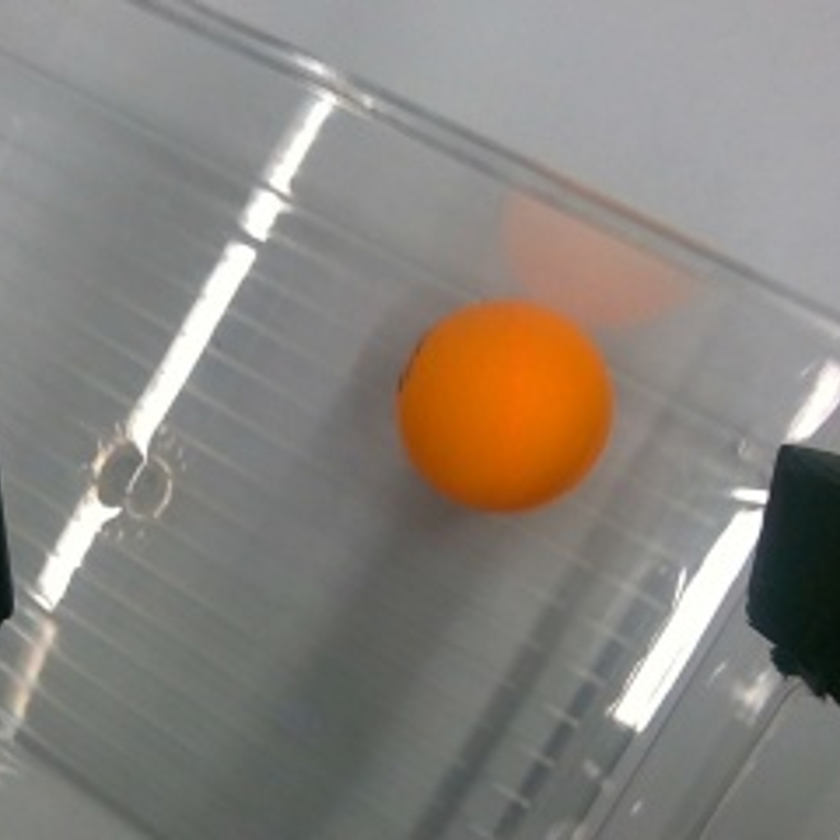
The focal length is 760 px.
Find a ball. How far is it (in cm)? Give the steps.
Position in the image: (505, 407)
Endpoints: (406, 454), (600, 357)
Span in the image = sqrt((600 - 406)^2 + (454 - 357)^2) = 217 px
Physical span ≈ 3.9 cm
Depth = focal length * physical span / span in the image = 760 * 3.9 / 217 = 13.7 cm
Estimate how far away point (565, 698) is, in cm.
17.2
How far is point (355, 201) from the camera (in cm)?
18.2
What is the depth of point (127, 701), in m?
0.190
